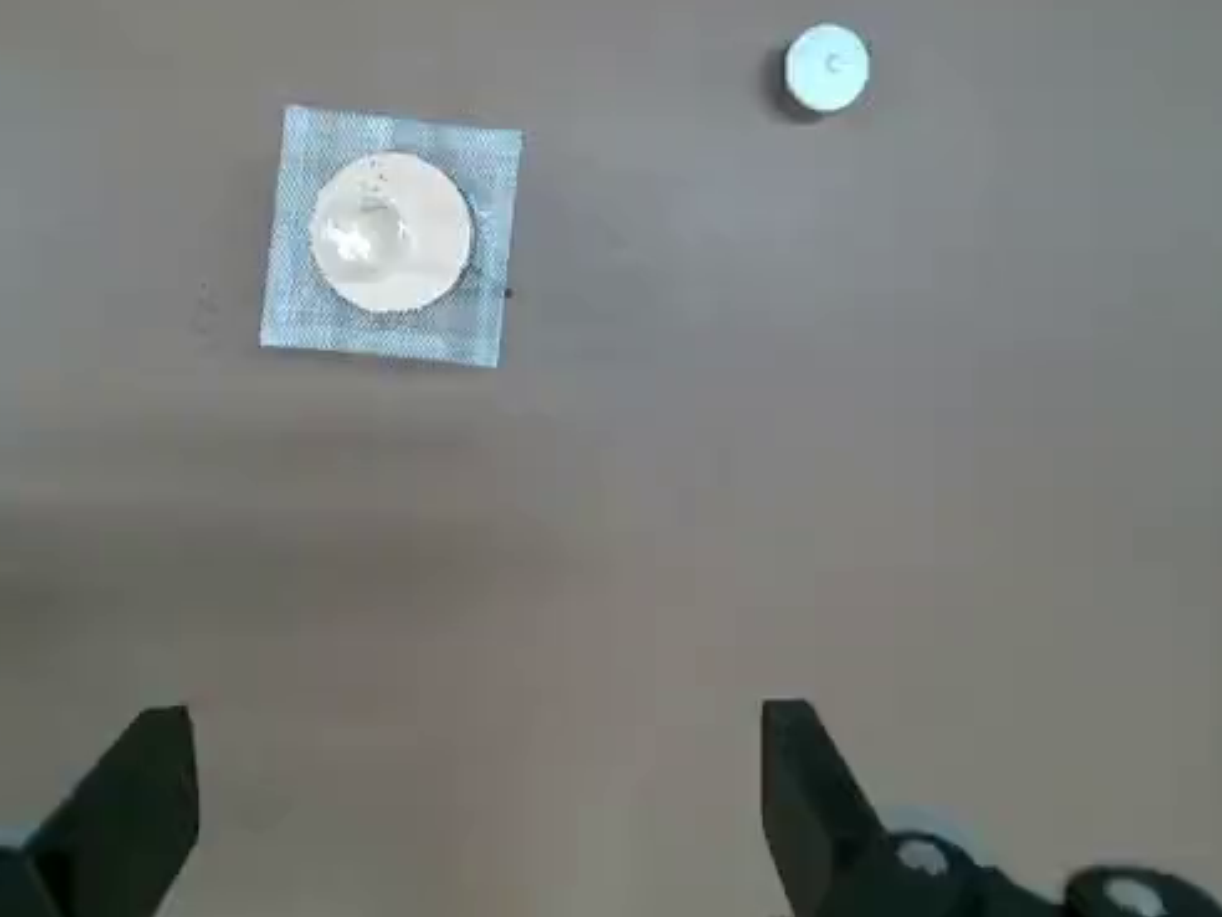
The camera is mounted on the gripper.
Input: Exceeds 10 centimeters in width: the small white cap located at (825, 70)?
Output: No
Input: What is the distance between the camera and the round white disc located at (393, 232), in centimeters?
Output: 50.1 centimeters
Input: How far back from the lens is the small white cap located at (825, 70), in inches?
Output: 23.5 inches
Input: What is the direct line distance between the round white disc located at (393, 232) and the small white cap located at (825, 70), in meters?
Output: 0.294 meters
